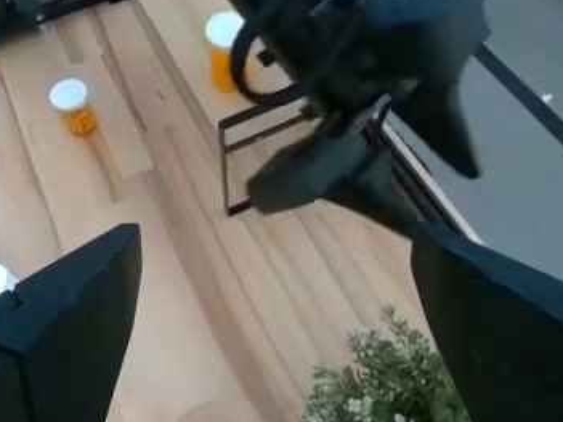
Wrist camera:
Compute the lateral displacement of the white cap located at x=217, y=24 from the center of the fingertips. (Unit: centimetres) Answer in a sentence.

The side offset from the fingertips to the white cap located at x=217, y=24 works out to 2.6 centimetres left.

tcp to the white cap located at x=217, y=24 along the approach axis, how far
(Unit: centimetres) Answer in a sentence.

Moving straight along its axis, the tool tip reaches the level of the white cap located at x=217, y=24 after 39.3 centimetres.

